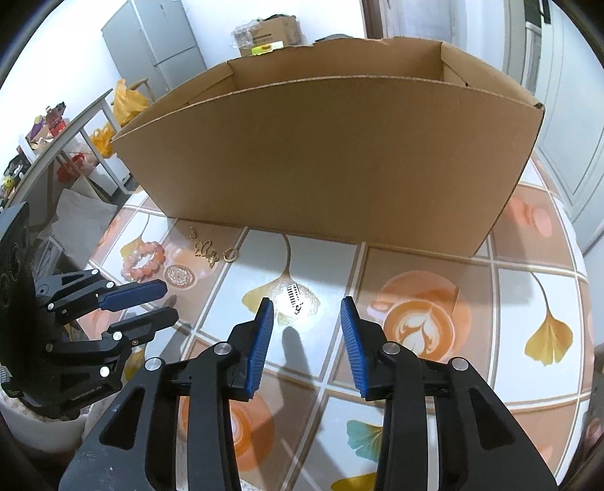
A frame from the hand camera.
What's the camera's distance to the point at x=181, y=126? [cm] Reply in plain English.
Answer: From where the picture was taken, the point at x=181, y=126 is about 10.5 centimeters away.
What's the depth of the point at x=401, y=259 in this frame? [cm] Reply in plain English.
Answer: The z-distance from the camera to the point at x=401, y=259 is 14.8 centimeters.
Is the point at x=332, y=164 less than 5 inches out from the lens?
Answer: yes
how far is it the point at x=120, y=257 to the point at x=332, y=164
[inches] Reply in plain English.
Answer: The point at x=332, y=164 lies at a distance from the point at x=120, y=257 of about 10.4 inches.
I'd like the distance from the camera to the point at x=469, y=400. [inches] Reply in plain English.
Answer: The range from the camera to the point at x=469, y=400 is 1.8 inches.
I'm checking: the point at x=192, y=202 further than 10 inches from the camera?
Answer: no
